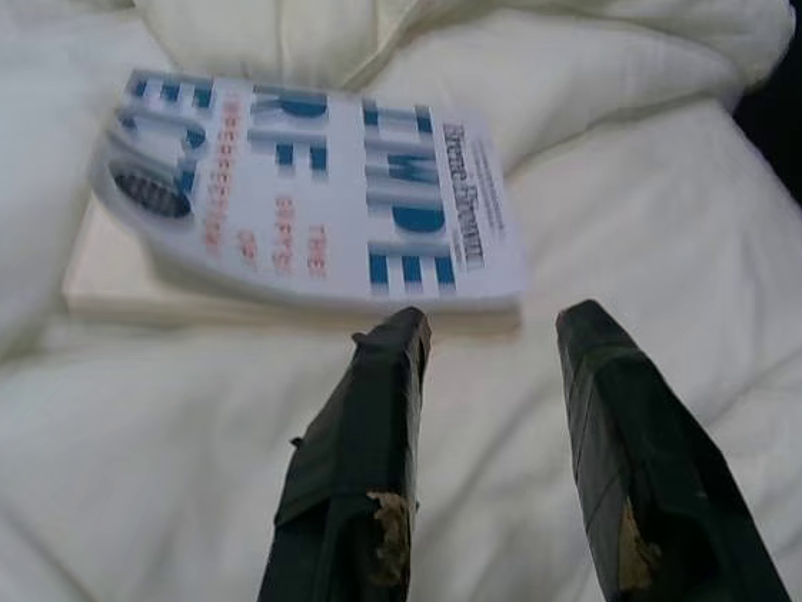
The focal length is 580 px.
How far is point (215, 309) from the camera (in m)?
0.241
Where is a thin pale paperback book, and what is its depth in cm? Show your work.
Position in the image: (296, 196)
Endpoints: (92, 188), (505, 195)
Apparent size = √((505 - 92)² + (195 - 188)²) = 413 px
Actual size ≈ 19.7 cm
Depth = focal length · actual size / apparent size = 580 · 19.7 / 413 = 27.7 cm
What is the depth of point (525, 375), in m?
0.261
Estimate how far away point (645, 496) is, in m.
0.065
